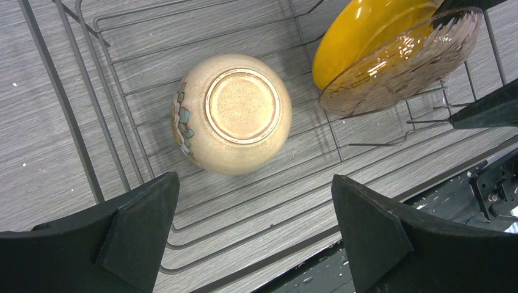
### Which side of the dish rack located at <137, 48> would you tap to send it away from the middle of the picture, left or right?
right

### If you guide a person facing the camera toward the yellow plate located at <371, 21> by clock directions, with 12 straight ahead, is it closer to 3 o'clock or 9 o'clock?
9 o'clock

